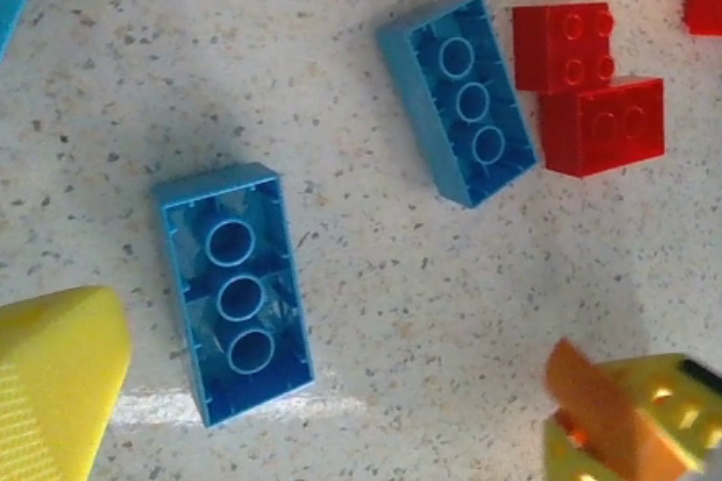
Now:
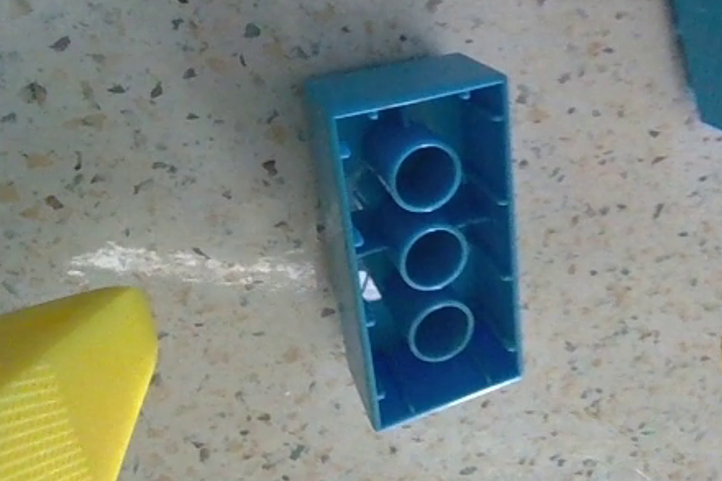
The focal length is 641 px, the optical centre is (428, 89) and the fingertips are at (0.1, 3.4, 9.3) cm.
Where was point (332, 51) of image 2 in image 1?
[170, 167]
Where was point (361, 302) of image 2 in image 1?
[190, 331]
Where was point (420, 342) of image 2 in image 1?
[236, 359]
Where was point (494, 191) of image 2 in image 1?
[280, 249]
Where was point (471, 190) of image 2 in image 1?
[268, 252]
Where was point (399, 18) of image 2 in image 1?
[216, 142]
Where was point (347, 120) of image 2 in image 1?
[175, 209]
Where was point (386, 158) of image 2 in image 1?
[204, 233]
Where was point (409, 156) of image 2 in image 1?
[218, 229]
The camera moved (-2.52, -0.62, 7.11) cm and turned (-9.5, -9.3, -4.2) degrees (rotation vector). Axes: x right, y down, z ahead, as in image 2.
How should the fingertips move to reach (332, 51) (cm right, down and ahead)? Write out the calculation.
In image 1: (170, 167)
Lens distortion: small
Without the rotation = (170, 167) rotated by (9.5, 9.3, 4.2) degrees = (284, 45)
Disparity in x = 284 - 332 = -48 px
Pixels from centre = 284 - 428 = -144 px
Depth = (focal length * move right - pixels from centre * move ahead) / disparity = (641 * (-2.52) - (-144) * 7.11) / (-48) = (-1615.32 - (-1023.84)) / (-48) = -591.48 / (-48) = 12.3 cm
Right of the camera = (x - centre x) * depth / focal length = (332 - 428) * 12.3 / 641 = -1.8 cm
Down from the camera = (y - centre y) * depth / focal length = (51 - 89) * 12.3 / 641 = -0.7 cm
From the fingertips = (right, down, depth) - fingertips = (-1.8, -0.7, 12.3) - (0.1, 3.4, 9.3) = (-1.9, -4.1, 3.0) cm
Between the fingers? no
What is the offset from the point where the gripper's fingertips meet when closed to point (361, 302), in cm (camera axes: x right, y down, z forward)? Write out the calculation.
In image 1: (190, 331)
Lens distortion: small
Without the rotation = (190, 331) rotated by (9.5, 9.3, 4.2) degrees = (299, 195)
Disparity in y = 195 - 302 = -107 px
Pixels from centre = 195 - 89 = 106 px
Depth = (focal length * move down - pixels from centre * move ahead) / disparity = (641 * (-0.62) - 106 * 7.11) / (-107) = (-397.42 - 753.66) / (-107) = -1151.08 / (-107) = 10.8 cm
Right of the camera = (x - centre x) * depth / focal length = (361 - 428) * 10.8 / 641 = -1.1 cm
Down from the camera = (y - centre y) * depth / focal length = (302 - 89) * 10.8 / 641 = 3.6 cm
From the fingertips = (right, down, depth) - fingertips = (-1.1, 3.6, 10.8) - (0.1, 3.4, 9.3) = (-1.2, 0.2, 1.5) cm
Between the fingers? maybe
